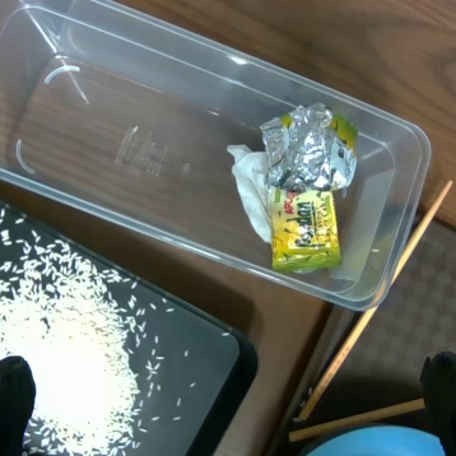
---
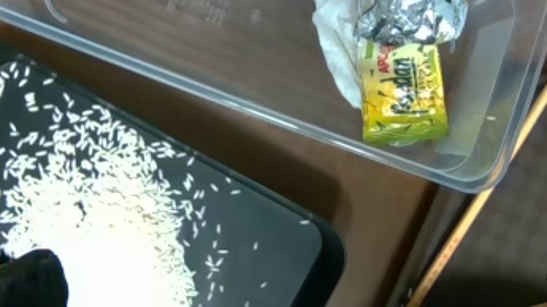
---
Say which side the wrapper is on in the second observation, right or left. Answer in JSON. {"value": "right"}
